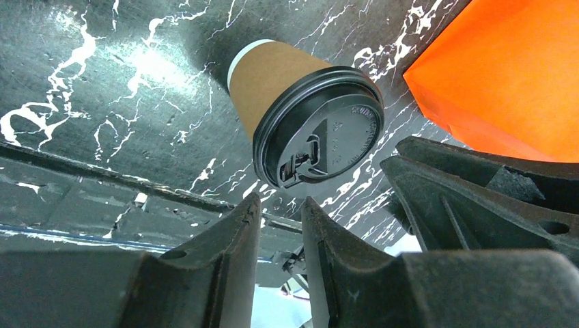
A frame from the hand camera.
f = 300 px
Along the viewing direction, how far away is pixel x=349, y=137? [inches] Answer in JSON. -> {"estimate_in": 7.3}
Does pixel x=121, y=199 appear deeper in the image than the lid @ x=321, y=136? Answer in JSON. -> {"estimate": true}
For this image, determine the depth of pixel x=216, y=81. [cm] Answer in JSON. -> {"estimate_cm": 22.9}
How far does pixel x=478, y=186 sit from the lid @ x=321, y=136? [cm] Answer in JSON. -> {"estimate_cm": 8.4}
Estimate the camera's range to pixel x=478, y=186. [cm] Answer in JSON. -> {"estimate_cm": 14.5}
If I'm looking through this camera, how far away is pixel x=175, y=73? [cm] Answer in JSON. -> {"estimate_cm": 21.0}
